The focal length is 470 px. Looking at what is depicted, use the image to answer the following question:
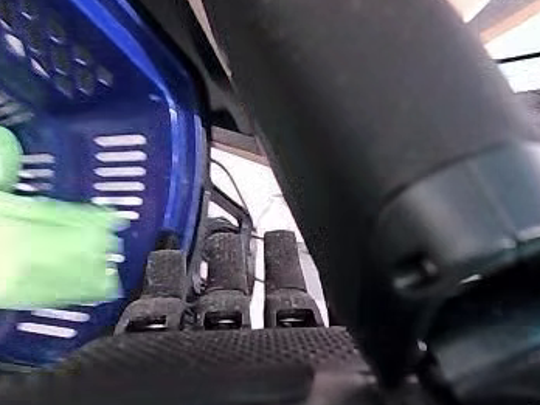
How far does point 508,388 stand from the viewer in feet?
0.184

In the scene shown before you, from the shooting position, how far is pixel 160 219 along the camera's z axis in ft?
1.373

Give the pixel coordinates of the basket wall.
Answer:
(117, 124)

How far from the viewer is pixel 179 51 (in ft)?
1.408

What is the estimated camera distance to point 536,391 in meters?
0.056

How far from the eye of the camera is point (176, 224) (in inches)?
16.39
